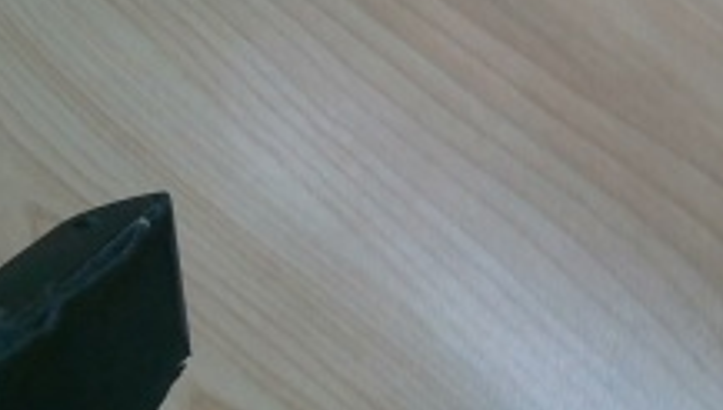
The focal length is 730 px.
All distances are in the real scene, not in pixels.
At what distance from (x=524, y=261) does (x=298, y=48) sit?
3.88 inches

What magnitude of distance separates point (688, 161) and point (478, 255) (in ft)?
0.22

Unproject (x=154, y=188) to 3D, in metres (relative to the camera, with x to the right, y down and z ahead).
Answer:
(-0.056, -0.005, 0.211)

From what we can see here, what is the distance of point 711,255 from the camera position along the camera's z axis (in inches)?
7.10

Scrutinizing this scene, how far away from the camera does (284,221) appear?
20.1 centimetres

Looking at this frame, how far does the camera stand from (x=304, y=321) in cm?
18.7

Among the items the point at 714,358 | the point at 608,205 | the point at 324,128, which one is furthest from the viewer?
the point at 324,128

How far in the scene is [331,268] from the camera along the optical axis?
193 millimetres

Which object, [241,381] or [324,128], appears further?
[324,128]

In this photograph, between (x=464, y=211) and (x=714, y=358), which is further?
(x=464, y=211)

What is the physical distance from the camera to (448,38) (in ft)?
0.74

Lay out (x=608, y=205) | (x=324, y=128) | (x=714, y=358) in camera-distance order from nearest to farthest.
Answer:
(x=714, y=358)
(x=608, y=205)
(x=324, y=128)

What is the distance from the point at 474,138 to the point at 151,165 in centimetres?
9.2

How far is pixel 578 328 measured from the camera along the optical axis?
177 millimetres

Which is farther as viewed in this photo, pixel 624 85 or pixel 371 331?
pixel 624 85

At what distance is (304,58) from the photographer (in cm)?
22.7

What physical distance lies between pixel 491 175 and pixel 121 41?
12.5 cm

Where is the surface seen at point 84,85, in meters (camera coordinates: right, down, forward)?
(-0.082, -0.037, 0.232)

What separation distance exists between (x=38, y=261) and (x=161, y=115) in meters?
0.15

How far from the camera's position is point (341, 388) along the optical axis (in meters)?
0.18

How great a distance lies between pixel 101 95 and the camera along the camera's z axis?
0.23 m

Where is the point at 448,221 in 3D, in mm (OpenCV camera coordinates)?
(24, 4, 195)

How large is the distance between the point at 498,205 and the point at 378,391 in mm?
59
